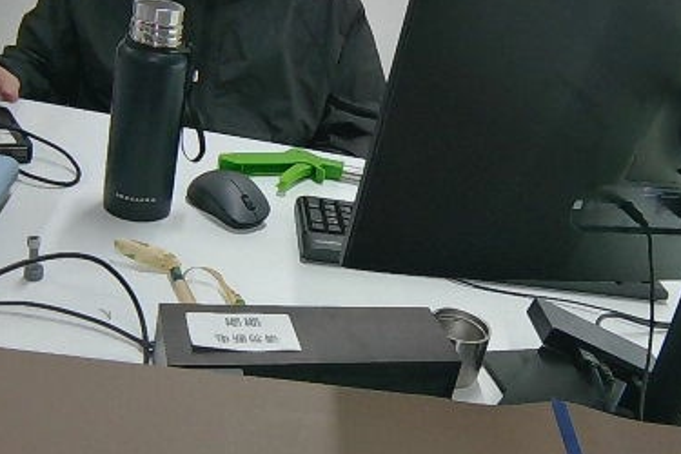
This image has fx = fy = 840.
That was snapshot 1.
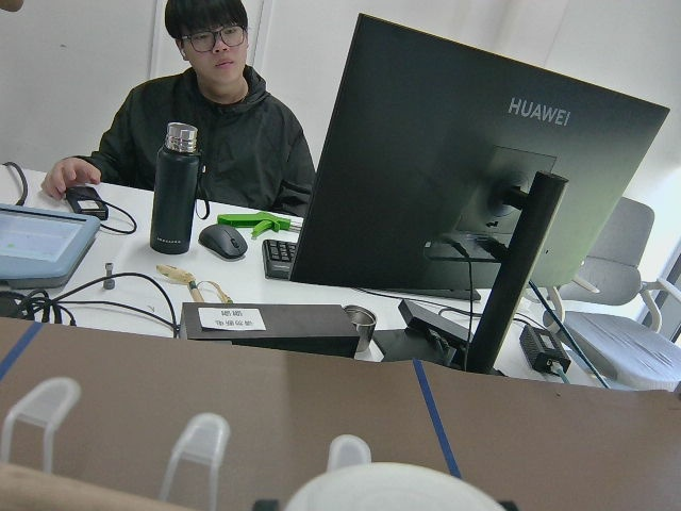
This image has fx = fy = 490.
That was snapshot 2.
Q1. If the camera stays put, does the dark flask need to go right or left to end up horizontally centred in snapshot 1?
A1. Right

